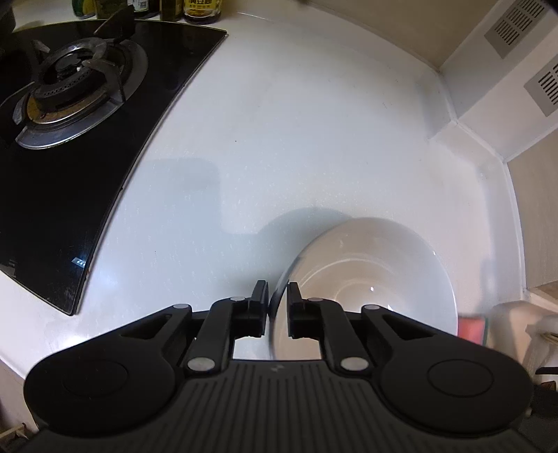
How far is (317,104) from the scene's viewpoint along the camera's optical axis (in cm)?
29.7

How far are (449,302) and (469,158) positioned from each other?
0.316m

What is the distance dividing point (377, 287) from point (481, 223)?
11.12 inches

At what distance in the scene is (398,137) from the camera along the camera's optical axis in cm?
32.2

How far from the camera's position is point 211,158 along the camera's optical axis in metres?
0.237

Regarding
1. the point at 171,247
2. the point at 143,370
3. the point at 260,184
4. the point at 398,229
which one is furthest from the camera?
the point at 260,184

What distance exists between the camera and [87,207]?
0.186 meters

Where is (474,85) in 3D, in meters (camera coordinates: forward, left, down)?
(0.261, -0.288, -0.213)

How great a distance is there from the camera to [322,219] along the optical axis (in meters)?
0.248

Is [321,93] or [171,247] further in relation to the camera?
[321,93]

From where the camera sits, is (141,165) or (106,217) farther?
(141,165)

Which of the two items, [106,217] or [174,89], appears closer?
[106,217]

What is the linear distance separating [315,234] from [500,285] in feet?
1.011

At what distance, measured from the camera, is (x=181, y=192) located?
21.9cm

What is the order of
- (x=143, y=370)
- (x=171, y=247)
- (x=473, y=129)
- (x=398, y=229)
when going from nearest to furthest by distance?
(x=143, y=370) → (x=398, y=229) → (x=171, y=247) → (x=473, y=129)

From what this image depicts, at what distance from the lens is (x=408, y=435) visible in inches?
1.38

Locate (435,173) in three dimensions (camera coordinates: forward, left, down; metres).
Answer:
(0.321, -0.222, -0.079)

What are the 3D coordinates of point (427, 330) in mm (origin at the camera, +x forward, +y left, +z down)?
(73, -49, 34)

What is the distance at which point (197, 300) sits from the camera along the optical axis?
0.195 metres

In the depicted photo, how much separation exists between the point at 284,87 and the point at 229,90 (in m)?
0.070

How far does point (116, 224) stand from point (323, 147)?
0.224 meters

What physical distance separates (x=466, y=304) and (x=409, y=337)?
0.930ft

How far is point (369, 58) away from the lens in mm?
372
